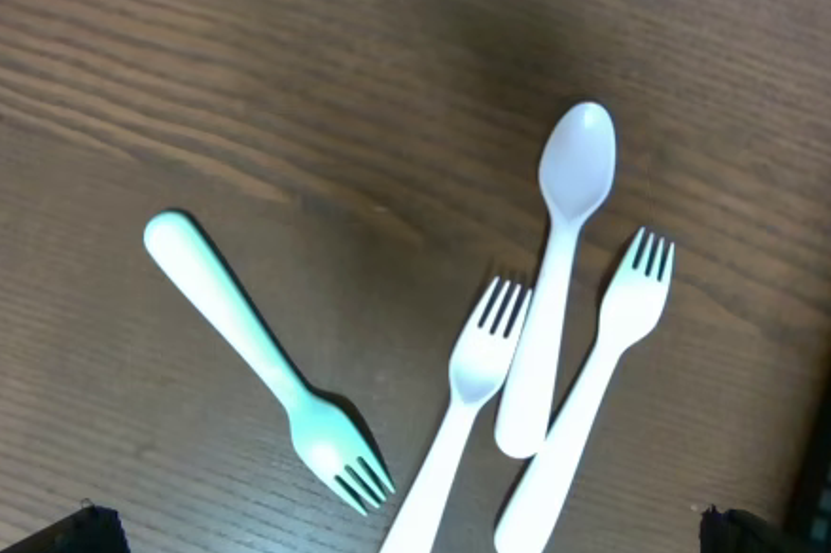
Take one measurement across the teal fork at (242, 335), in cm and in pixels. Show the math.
Physical size ≈ 15.8 cm
Endpoints: (151, 220), (377, 504)
Size in pixels = √((377 − 151)² + (504 − 220)²) = 363 px
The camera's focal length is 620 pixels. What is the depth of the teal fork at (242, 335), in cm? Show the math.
Distance from the camera = focal length × physical size / size in pixels = 620 × 15.8 / 363 = 27.0 cm
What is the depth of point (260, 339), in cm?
26.8
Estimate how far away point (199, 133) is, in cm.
27.9
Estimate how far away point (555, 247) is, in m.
0.276
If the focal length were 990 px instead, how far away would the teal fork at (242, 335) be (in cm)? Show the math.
Distance from the camera = focal length × physical size / size in pixels = 990 × 15.8 / 363 = 43.1 cm
